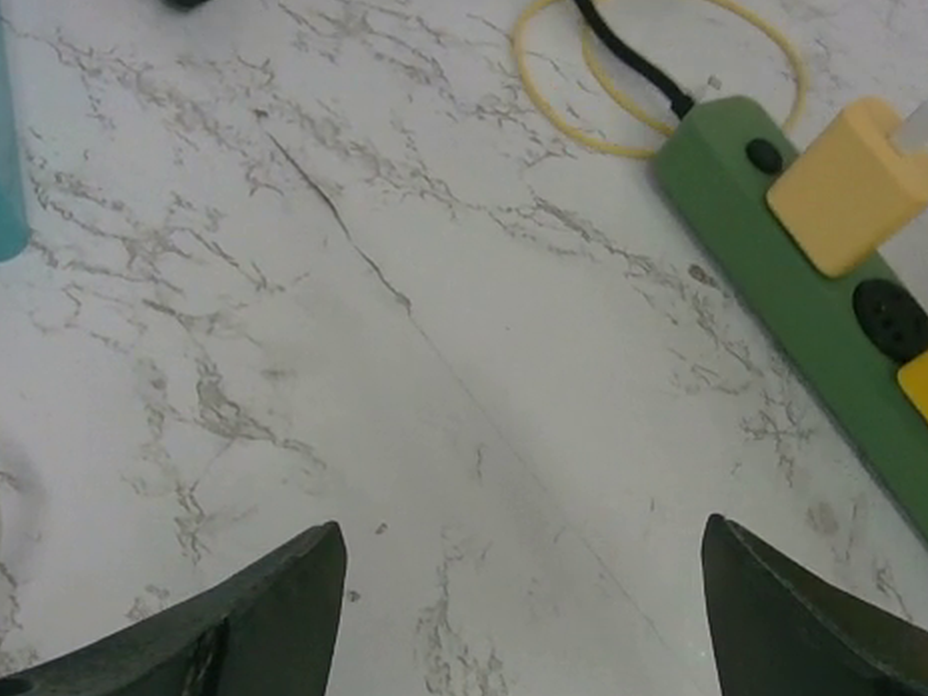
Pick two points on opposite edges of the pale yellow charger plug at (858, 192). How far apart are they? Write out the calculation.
Real size: about 4.0 cm
Edge pixels: (817, 141), (893, 234)
Size in the image = sqrt((893 - 817)^2 + (234 - 141)^2) = 120 px
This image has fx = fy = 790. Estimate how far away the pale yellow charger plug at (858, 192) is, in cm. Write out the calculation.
Distance = focal length * real size / size in the image = 790 * 4.0 / 120 = 26.3 cm
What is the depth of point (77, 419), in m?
0.24
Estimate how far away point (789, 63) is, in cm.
37.9
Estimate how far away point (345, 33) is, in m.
0.32
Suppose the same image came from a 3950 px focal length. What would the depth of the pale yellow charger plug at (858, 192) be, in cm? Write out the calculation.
Distance = focal length * real size / size in the image = 3950 * 4.0 / 120 = 131.7 cm
